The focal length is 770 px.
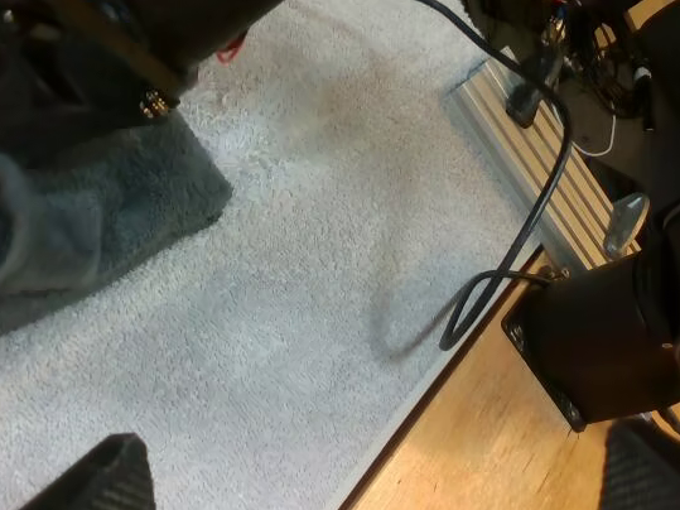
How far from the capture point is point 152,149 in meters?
0.353

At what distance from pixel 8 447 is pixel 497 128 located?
14.32 inches

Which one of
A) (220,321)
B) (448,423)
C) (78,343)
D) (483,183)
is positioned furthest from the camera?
(483,183)

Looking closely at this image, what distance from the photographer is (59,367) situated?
0.996 feet

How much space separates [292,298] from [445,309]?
110 millimetres

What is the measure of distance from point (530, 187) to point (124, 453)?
0.462 meters

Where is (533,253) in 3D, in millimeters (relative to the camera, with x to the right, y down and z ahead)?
(131, -1, 520)

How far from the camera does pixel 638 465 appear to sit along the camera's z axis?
0.290 feet

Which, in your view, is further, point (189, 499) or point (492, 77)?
point (492, 77)

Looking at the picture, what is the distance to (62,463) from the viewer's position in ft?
0.958

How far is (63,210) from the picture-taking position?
304mm

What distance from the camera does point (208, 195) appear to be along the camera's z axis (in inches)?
14.60

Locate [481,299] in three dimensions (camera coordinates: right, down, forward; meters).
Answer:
(0.086, 0.027, 0.465)

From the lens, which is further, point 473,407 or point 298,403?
point 473,407

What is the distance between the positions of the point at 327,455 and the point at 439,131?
233mm

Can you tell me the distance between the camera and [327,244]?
0.411m

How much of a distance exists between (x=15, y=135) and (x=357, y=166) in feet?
0.787

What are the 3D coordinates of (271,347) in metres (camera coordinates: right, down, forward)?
(-0.033, 0.045, 0.368)

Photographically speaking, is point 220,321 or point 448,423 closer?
point 220,321

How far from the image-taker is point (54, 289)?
0.306 metres

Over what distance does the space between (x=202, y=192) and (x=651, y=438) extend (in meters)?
0.302

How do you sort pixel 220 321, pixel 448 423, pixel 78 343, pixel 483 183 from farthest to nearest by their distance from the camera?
pixel 483 183
pixel 448 423
pixel 220 321
pixel 78 343

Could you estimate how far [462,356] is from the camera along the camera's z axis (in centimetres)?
44.8
